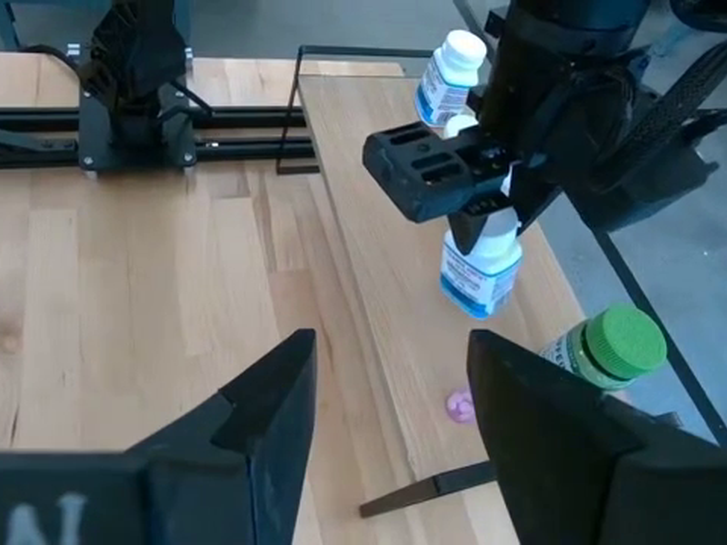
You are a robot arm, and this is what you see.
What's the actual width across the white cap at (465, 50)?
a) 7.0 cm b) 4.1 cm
b
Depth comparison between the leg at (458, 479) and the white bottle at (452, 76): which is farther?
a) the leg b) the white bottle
b
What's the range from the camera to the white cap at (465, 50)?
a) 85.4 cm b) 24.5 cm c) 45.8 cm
c
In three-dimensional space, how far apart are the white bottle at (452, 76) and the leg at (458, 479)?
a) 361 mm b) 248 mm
a
